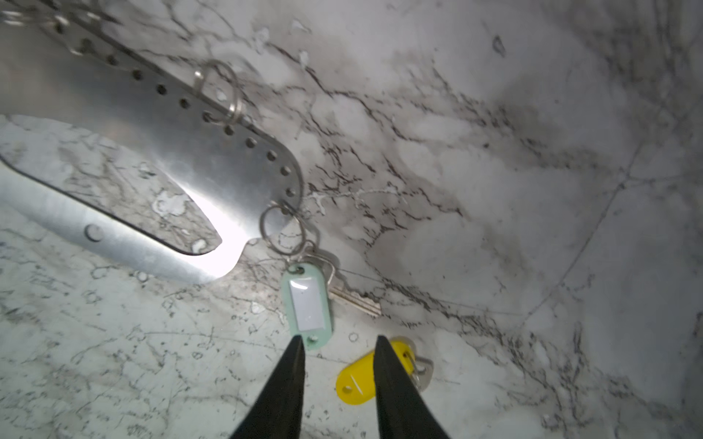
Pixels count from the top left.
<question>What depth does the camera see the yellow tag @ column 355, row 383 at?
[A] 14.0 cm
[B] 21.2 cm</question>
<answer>A</answer>
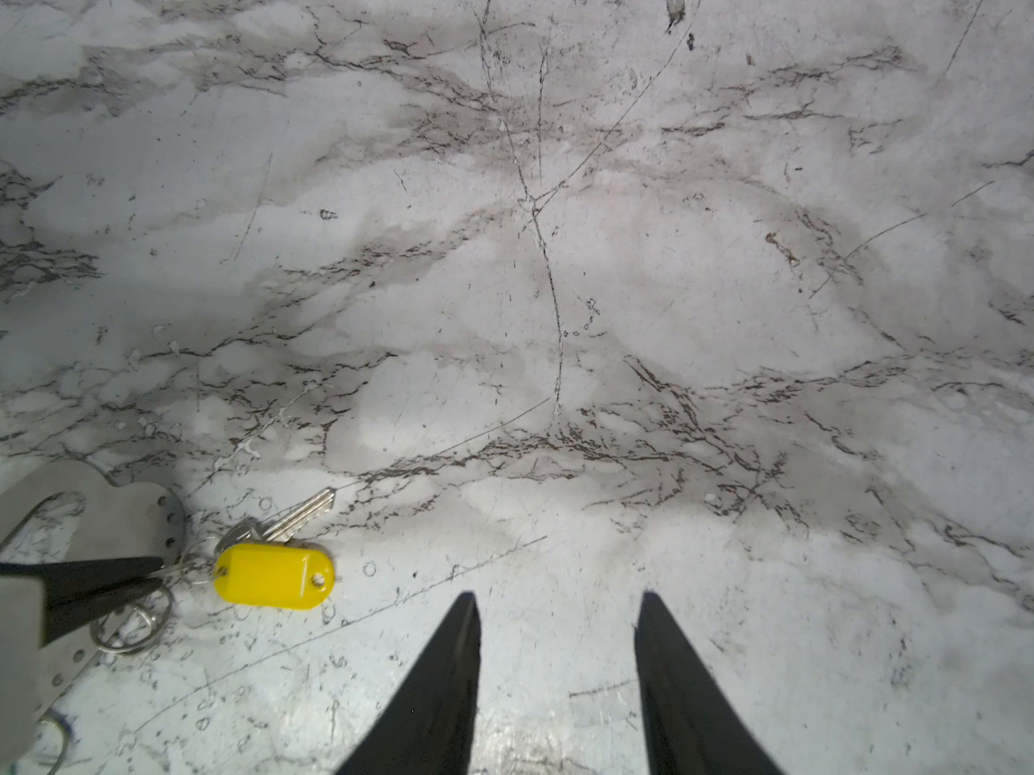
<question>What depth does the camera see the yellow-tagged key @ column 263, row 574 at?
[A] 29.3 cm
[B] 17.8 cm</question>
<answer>B</answer>
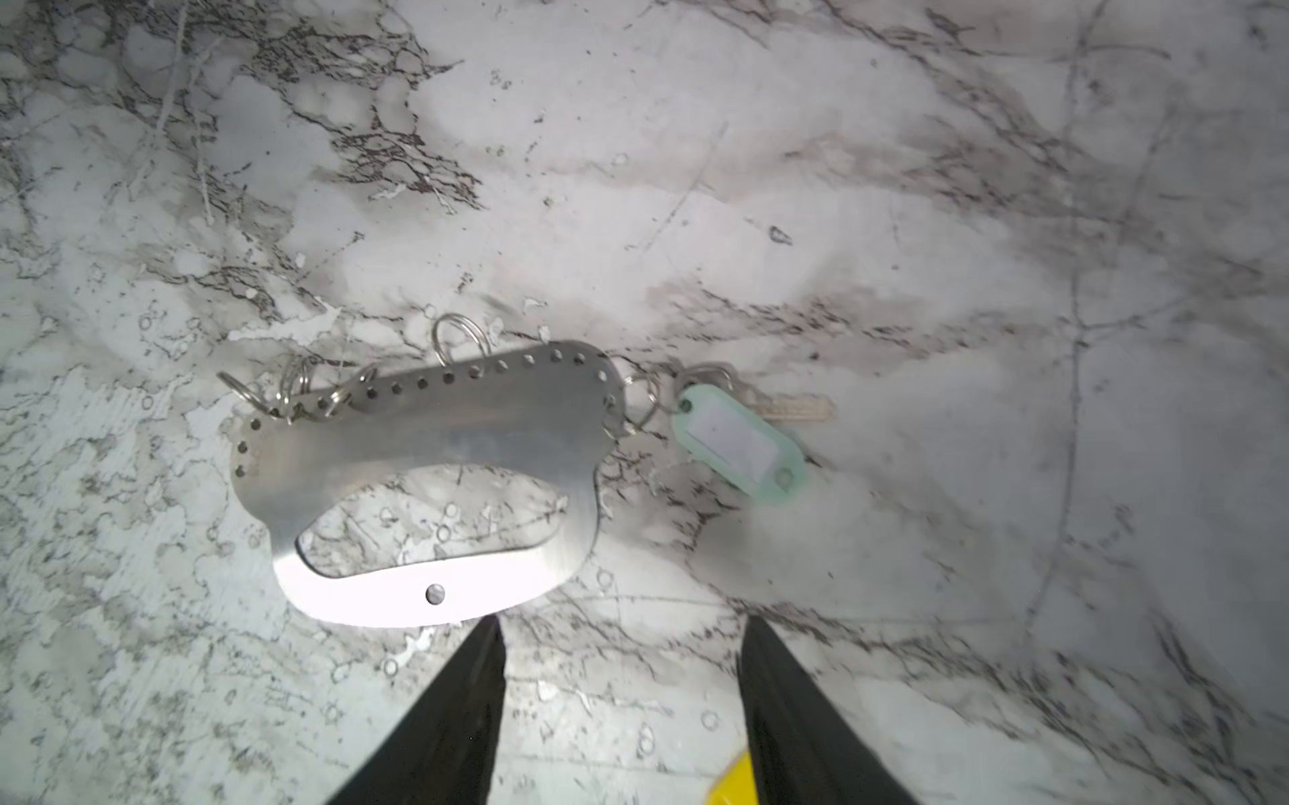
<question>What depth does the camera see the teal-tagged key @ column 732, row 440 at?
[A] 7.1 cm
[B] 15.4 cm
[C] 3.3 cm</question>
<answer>B</answer>
